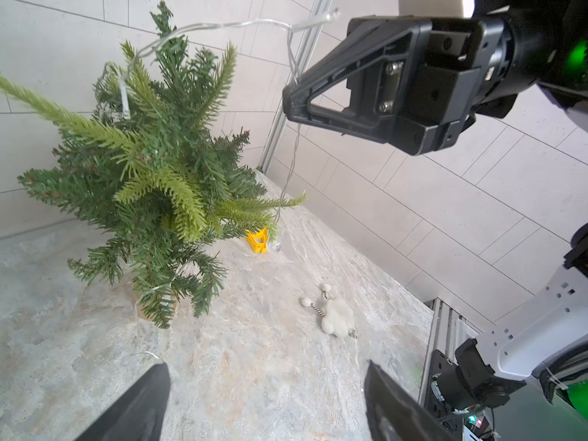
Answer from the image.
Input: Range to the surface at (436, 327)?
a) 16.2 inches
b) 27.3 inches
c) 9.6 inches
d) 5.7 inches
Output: b
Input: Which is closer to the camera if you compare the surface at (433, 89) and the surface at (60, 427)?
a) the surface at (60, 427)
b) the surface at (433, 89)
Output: b
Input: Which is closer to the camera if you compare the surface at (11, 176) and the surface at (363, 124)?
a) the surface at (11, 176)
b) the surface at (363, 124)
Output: b
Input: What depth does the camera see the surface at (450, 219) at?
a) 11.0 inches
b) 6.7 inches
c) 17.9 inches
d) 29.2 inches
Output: d
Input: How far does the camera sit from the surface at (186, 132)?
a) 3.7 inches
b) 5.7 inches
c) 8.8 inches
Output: c
